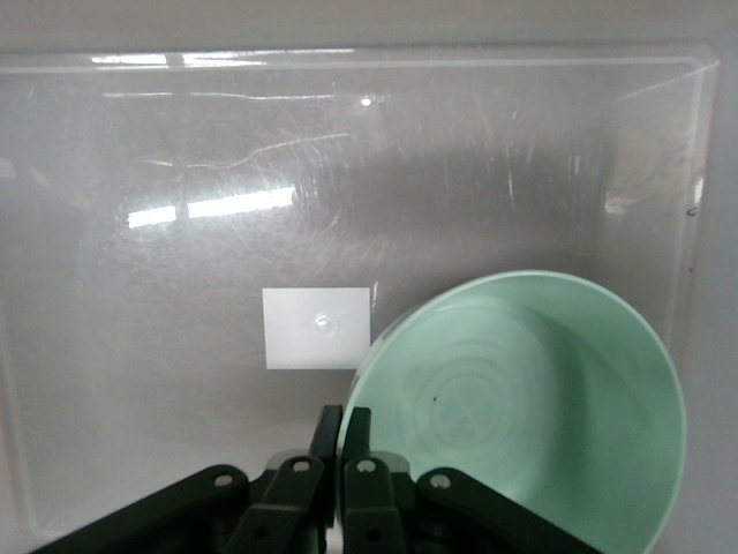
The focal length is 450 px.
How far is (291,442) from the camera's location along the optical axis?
20.0 centimetres

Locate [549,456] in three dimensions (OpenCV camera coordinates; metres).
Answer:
(0.071, 0.070, 0.179)

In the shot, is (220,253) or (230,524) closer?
(230,524)

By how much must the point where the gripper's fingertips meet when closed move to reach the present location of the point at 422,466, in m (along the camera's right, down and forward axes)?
(0.031, 0.014, 0.020)

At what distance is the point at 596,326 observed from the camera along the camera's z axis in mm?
154

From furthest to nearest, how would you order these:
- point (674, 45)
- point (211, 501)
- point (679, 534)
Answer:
point (679, 534), point (674, 45), point (211, 501)

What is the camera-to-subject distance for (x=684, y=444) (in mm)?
138

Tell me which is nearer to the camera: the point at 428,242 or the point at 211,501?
the point at 211,501

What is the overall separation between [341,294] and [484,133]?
0.282ft

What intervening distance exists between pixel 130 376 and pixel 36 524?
91mm

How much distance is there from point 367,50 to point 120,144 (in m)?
0.105

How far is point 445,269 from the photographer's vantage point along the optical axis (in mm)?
184

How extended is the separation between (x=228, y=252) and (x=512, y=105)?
0.127 m

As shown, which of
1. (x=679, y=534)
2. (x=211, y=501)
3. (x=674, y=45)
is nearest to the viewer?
(x=211, y=501)

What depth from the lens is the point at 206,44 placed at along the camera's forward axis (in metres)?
0.167

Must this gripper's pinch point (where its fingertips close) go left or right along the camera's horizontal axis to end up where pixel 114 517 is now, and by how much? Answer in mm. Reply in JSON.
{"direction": "left", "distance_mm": 46}

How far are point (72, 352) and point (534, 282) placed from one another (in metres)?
0.194

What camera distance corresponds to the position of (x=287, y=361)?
7.60 inches

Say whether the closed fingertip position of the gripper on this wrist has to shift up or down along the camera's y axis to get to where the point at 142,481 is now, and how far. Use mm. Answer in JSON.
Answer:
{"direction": "down", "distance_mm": 31}

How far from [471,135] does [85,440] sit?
21.5 centimetres

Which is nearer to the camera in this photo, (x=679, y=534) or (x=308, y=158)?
(x=308, y=158)

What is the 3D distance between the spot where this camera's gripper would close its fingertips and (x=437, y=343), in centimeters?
5.4

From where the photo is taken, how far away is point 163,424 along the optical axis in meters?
0.200

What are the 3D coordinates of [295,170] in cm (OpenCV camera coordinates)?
(-3.1, -4.4, 17.8)

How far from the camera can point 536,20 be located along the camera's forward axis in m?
0.160

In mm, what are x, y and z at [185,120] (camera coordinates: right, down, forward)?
(-74, -64, 175)

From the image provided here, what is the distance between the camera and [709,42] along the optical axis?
0.161m
